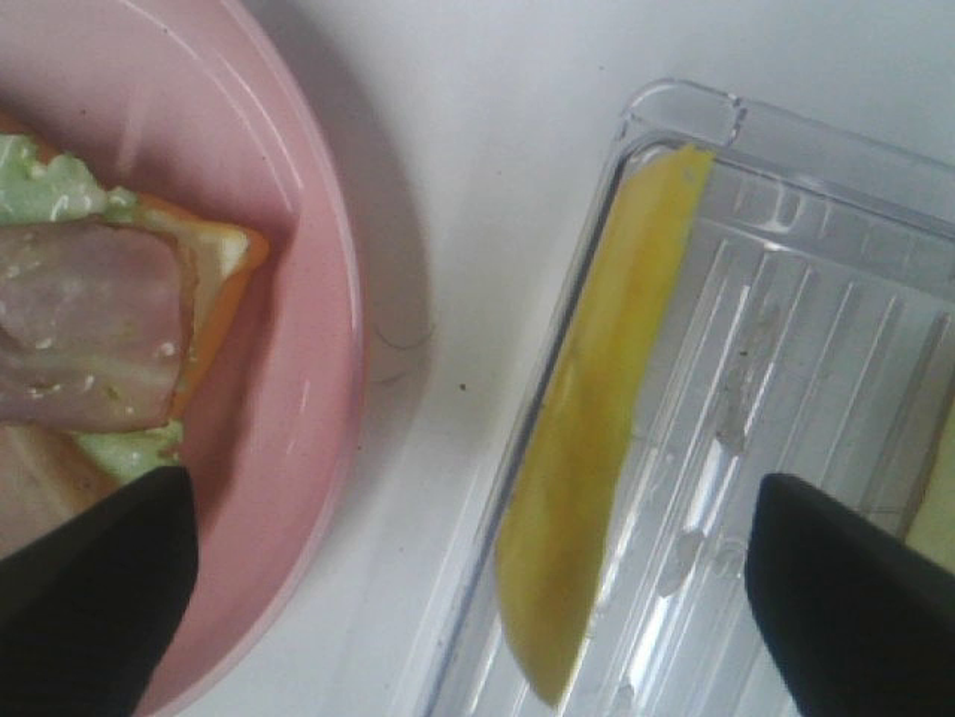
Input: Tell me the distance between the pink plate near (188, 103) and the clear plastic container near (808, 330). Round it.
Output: 0.16m.
